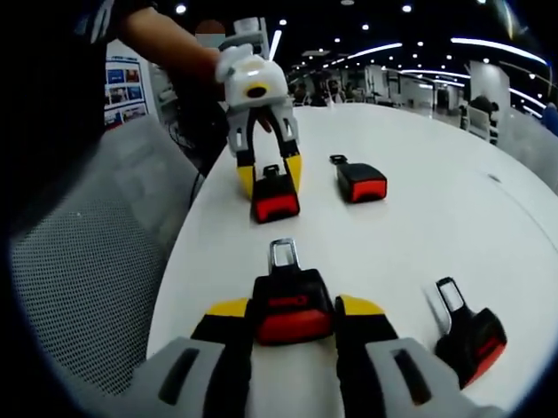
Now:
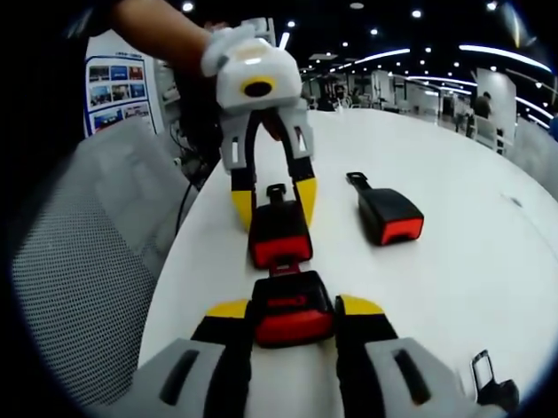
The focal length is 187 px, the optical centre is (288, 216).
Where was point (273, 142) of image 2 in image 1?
[266, 135]
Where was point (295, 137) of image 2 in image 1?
[284, 126]
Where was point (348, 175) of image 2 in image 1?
[331, 157]
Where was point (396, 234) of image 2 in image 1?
[365, 192]
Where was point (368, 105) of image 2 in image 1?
[362, 99]
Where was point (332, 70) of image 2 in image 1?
[325, 66]
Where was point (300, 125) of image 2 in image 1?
[287, 117]
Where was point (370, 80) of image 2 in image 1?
[363, 74]
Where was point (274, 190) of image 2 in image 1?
[269, 169]
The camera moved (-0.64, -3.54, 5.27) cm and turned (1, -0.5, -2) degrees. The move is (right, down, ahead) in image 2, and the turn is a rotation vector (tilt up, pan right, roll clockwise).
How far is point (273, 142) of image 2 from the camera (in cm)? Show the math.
In image 1: (266, 135)
Lens distortion: too large to triangulate
Depth by eye ≈ 52.5 cm
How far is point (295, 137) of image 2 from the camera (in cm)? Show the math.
In image 1: (284, 126)
Lens distortion: too large to triangulate
Depth by eye ≈ 17.4 cm
